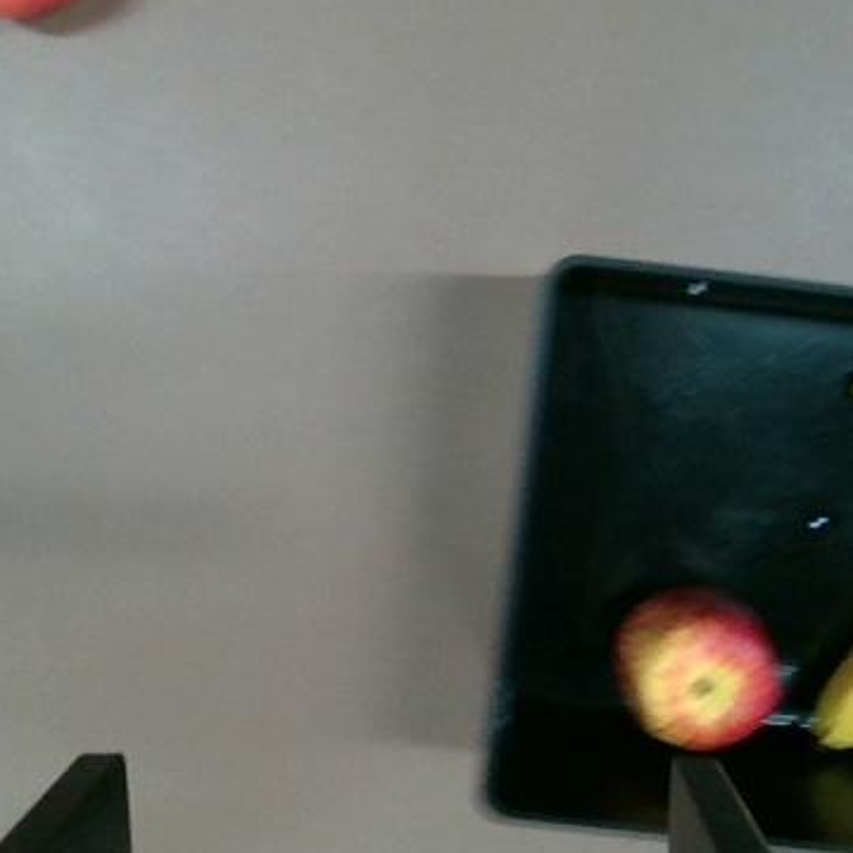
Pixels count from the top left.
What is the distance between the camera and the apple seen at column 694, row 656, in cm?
41.6
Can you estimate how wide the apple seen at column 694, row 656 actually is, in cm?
7.2
